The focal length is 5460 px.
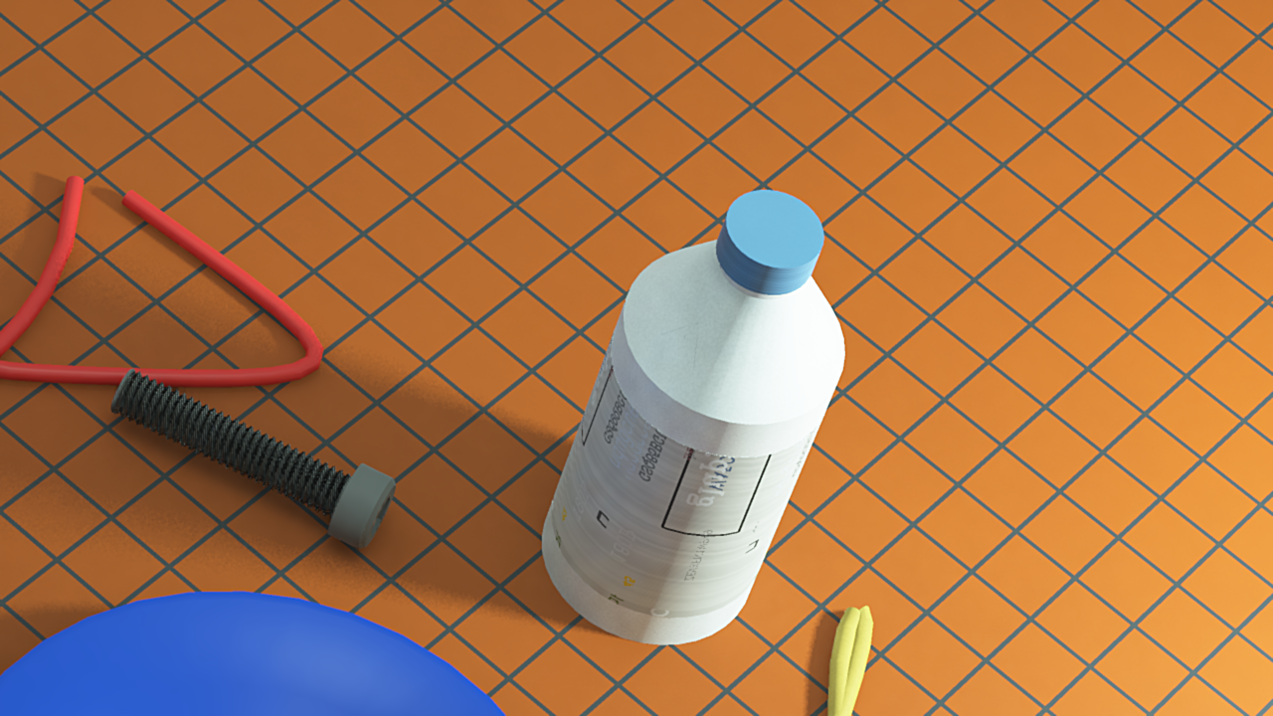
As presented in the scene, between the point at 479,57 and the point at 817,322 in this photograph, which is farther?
the point at 479,57

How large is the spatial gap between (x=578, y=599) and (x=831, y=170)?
8.67 inches

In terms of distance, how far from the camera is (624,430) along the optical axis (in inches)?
65.46

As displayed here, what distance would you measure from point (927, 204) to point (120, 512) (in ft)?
1.06

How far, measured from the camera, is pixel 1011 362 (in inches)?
72.20

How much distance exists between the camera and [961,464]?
70.90 inches

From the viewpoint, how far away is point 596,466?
168.4cm

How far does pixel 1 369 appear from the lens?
1727 millimetres

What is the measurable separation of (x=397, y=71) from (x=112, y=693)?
11.52 inches

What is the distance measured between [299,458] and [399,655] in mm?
78

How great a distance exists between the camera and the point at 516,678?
5.594 feet

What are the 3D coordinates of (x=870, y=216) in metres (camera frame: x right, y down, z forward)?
(0.080, -0.048, 1.860)

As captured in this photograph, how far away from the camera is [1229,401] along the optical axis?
184.6 cm

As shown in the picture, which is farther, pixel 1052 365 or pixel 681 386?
pixel 1052 365

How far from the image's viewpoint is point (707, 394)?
64.38 inches

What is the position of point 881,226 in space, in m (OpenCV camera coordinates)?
(0.083, -0.045, 1.859)
